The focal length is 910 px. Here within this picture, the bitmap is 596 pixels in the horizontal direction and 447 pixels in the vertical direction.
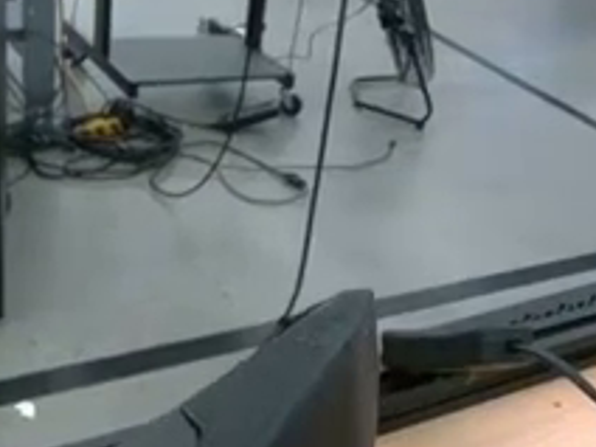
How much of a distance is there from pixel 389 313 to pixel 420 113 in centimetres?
126.0

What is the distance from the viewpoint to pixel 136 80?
2.77 metres

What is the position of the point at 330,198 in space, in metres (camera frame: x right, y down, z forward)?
(0.094, -0.069, 2.443)

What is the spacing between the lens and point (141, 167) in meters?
2.49

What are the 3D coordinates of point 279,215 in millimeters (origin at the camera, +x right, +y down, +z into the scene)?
(-35, -24, 2321)

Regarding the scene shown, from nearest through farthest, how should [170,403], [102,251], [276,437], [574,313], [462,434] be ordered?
1. [276,437]
2. [462,434]
3. [574,313]
4. [170,403]
5. [102,251]

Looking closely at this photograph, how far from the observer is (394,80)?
3.32 meters

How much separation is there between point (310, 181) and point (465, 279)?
58.1 centimetres

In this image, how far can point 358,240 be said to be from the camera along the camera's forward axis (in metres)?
2.25

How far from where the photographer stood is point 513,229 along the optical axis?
2.39 m

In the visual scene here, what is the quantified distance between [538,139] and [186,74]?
1.17 m

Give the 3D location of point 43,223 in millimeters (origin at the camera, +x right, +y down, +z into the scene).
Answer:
(-552, -6, 2176)

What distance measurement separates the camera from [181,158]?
8.428 feet

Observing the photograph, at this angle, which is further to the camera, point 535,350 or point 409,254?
point 409,254

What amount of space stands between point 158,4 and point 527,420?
3311 mm

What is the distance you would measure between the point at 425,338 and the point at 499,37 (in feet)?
12.75

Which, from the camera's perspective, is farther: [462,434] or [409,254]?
[409,254]

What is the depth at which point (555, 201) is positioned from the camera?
8.485ft

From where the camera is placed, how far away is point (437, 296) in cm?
205.5

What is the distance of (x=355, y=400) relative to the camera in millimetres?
93

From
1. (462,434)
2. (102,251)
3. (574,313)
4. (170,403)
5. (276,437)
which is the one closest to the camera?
(276,437)

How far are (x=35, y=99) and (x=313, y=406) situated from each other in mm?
2595

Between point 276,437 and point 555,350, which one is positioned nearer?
point 276,437
